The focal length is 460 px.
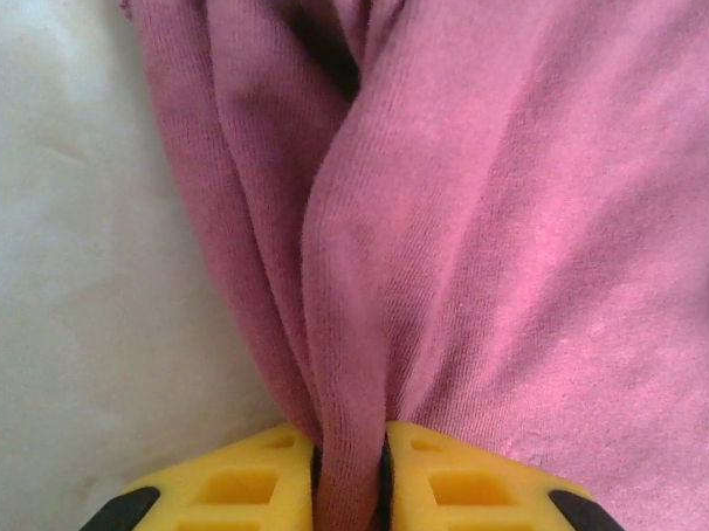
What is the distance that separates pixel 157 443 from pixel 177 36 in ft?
0.237

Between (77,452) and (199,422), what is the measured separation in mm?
20

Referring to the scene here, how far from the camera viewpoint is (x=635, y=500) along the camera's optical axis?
13.3 centimetres

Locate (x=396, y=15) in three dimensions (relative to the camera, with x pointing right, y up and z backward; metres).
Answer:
(0.007, 0.041, -0.076)

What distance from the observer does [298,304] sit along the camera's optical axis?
0.267 ft

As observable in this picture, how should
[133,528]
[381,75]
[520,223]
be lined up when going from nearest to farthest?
[133,528] → [381,75] → [520,223]

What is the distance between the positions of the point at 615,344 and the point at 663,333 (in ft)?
0.061

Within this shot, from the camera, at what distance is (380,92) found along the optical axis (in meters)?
0.075

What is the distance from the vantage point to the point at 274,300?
0.278ft

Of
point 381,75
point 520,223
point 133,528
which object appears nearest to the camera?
point 133,528

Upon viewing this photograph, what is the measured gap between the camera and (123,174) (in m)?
0.077

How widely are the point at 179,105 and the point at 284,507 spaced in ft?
0.220

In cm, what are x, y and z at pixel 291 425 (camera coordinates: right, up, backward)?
(-1.2, -3.0, -8.6)

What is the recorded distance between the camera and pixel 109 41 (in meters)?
0.075

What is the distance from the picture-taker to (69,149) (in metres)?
0.073

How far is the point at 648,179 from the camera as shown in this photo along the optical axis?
130 millimetres

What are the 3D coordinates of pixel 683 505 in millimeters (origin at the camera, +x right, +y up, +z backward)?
(101, -74, -139)

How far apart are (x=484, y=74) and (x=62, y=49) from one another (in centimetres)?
7.4

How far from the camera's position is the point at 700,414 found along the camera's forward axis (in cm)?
14.1

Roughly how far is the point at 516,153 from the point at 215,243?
0.235 feet

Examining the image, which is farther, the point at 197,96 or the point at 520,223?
the point at 520,223

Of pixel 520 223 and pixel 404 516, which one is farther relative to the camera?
pixel 520 223
